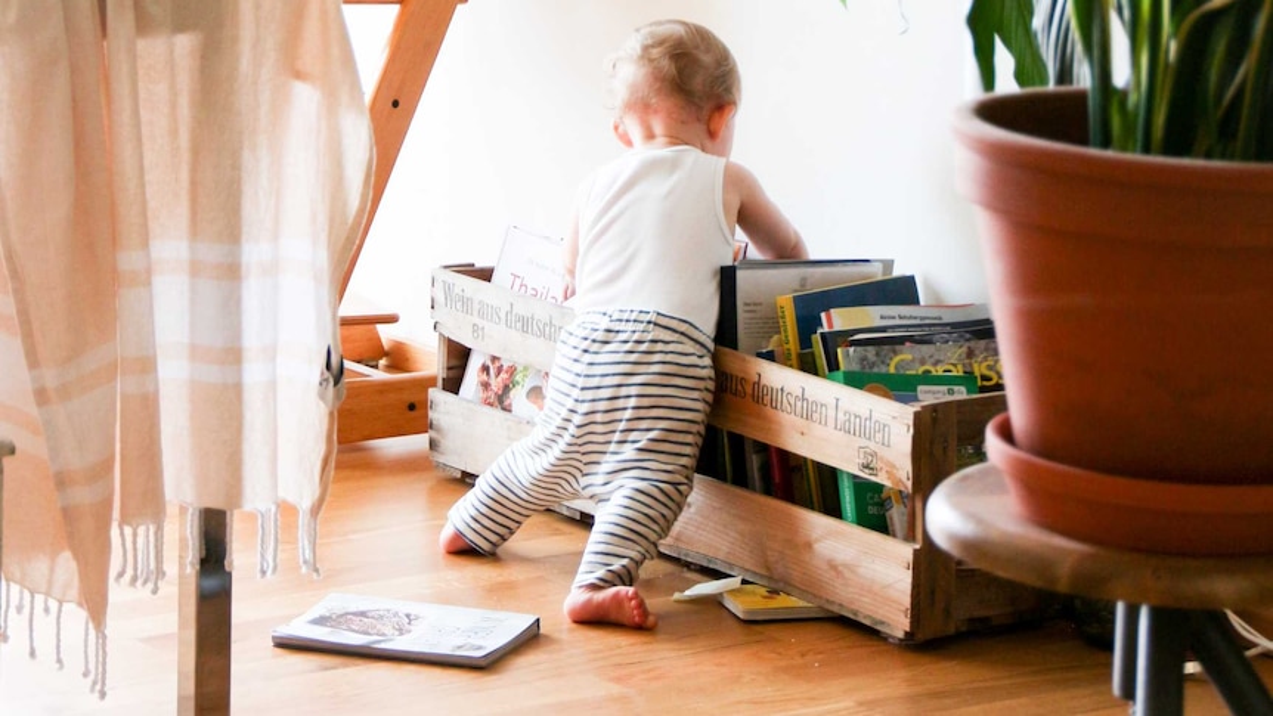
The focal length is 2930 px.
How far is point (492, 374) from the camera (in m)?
3.593
